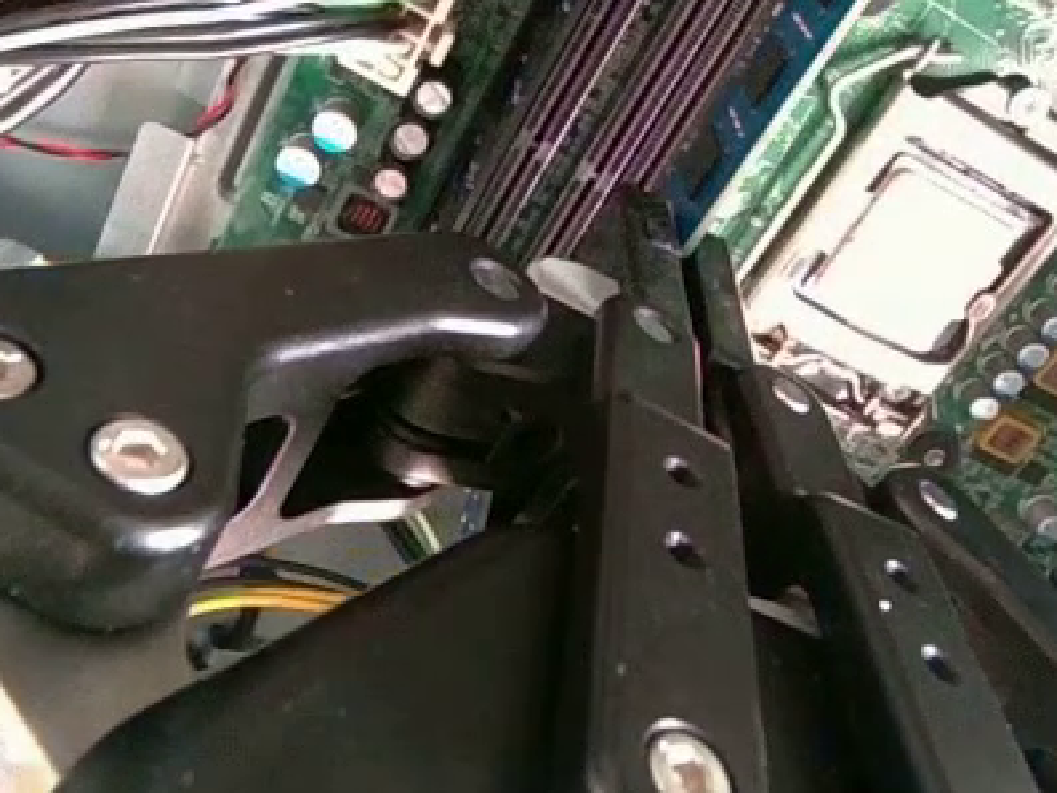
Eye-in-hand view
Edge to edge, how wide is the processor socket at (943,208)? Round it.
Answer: 0.05 metres
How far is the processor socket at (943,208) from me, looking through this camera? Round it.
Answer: 0.20 metres
